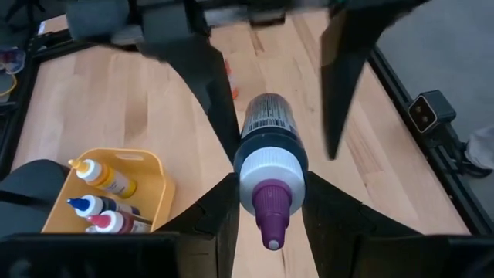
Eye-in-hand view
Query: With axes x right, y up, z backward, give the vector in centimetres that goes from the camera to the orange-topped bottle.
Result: -20.8, -4.9, -34.7
